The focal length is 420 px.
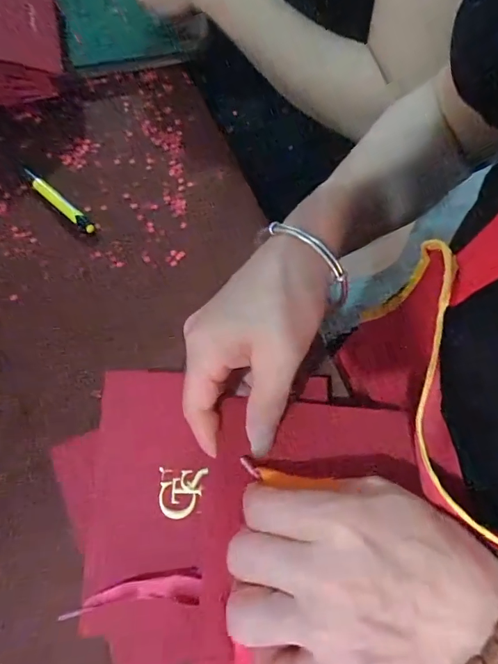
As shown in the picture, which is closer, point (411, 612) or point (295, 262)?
point (411, 612)

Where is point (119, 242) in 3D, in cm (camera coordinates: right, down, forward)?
(-10.7, -7.4, 35.0)

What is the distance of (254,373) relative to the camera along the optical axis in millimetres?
207

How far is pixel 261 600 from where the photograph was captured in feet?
0.548

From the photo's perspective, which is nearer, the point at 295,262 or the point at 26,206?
the point at 295,262

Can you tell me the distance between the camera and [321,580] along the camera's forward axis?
160 mm

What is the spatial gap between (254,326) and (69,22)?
1.425 feet

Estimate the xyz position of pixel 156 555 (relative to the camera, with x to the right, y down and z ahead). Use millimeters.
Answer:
(-51, 125, 235)

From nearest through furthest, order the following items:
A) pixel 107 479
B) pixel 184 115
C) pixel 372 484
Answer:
1. pixel 372 484
2. pixel 107 479
3. pixel 184 115

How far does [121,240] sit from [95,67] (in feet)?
0.677

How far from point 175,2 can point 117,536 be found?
439 mm

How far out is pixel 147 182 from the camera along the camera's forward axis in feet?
1.236

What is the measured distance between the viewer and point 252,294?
0.207 meters

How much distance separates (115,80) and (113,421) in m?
0.346

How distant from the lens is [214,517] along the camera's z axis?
0.236 m

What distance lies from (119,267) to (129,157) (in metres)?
0.115

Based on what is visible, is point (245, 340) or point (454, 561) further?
point (245, 340)

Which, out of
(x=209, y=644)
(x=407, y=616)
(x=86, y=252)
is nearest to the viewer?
(x=407, y=616)

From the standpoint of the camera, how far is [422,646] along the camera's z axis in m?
0.160

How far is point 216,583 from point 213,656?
0.031 m

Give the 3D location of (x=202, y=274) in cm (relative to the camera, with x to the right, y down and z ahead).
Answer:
(-3.8, -4.7, 34.2)

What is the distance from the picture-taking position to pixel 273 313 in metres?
0.205

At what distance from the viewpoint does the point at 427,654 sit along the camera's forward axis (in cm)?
16.0
